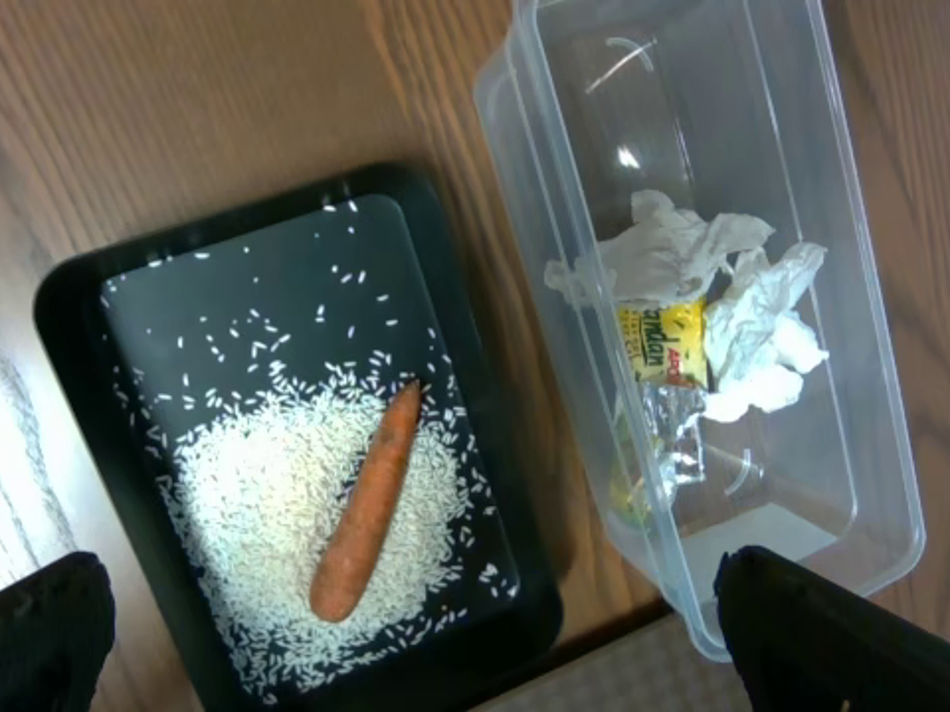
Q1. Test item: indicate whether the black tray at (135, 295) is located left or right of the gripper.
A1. left

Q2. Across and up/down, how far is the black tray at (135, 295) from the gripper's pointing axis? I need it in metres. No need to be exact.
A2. 0.14 left and 0.04 down

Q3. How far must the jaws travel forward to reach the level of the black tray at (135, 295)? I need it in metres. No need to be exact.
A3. 0.23

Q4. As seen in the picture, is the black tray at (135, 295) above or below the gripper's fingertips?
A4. above

